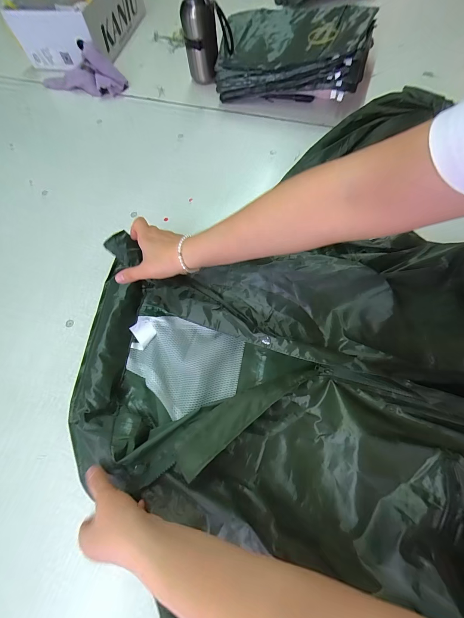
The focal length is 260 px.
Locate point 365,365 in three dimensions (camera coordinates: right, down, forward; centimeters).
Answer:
(17.2, 7.3, 33.9)

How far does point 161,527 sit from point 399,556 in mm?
259

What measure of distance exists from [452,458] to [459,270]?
25.6 cm

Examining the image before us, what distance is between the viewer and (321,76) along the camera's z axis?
1.726ft

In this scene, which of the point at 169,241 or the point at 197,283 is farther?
the point at 197,283

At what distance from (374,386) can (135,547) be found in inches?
12.65

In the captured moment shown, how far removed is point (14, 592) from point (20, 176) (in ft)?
2.449

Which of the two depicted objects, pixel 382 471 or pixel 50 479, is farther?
pixel 50 479

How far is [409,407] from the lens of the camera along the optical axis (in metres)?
0.343

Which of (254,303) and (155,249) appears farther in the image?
(254,303)

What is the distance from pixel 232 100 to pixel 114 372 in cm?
64.2

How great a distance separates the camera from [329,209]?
252 mm

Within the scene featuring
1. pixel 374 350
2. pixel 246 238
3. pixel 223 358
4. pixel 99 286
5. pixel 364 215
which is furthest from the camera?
pixel 99 286

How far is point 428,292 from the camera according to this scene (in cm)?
39.0

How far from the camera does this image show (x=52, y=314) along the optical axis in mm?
460

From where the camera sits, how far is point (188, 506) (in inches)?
12.27

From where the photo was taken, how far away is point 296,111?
0.602 meters

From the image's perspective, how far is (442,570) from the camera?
0.920 ft

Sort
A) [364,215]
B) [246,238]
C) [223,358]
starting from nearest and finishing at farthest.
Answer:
1. [364,215]
2. [246,238]
3. [223,358]

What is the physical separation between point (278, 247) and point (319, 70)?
1.550ft

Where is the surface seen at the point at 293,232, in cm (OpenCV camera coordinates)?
(6.6, -8.3, 28.4)

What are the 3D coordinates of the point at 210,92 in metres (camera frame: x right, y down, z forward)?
(-0.054, -0.534, 0.649)

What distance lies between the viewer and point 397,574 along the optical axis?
28.1 centimetres
